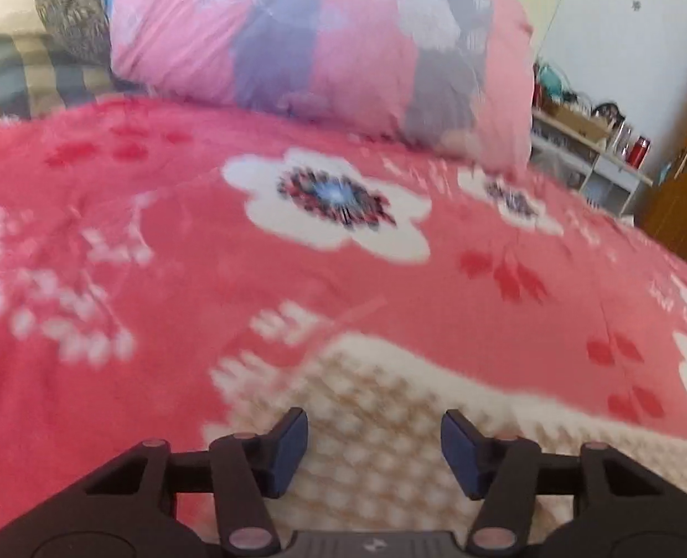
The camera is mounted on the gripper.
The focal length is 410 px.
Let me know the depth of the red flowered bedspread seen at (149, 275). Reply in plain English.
It's 9.9 inches away.
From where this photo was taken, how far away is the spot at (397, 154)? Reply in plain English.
Estimated at 26.8 inches.
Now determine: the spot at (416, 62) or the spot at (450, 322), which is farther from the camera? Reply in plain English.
The spot at (416, 62) is further.
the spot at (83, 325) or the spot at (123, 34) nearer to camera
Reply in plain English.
I'd say the spot at (83, 325).
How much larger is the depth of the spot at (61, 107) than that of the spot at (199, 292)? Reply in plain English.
I'd say 7.9 inches.
